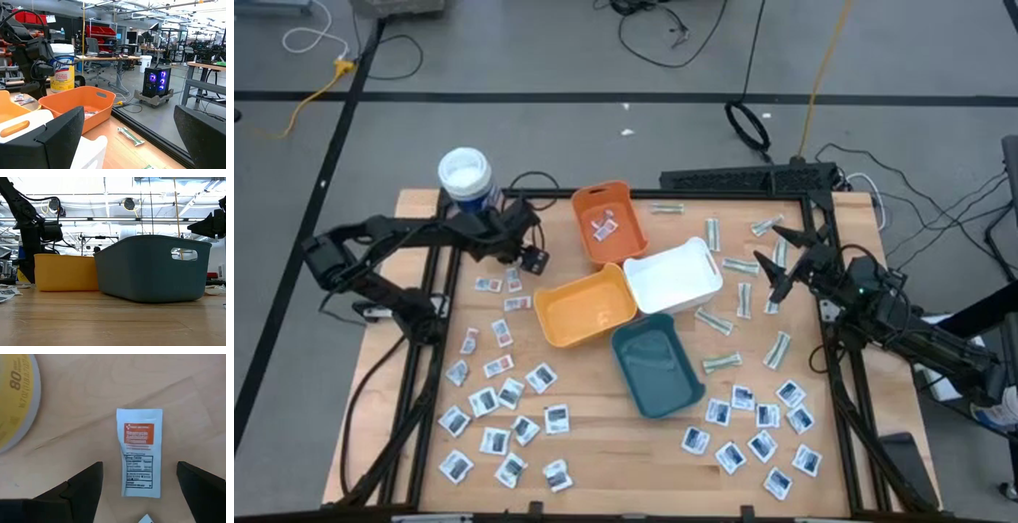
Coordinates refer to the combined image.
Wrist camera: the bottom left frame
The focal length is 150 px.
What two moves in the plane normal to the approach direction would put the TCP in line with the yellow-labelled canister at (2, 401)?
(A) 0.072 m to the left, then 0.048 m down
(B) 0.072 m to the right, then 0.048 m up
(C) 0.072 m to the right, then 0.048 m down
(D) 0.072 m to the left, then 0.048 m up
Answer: D
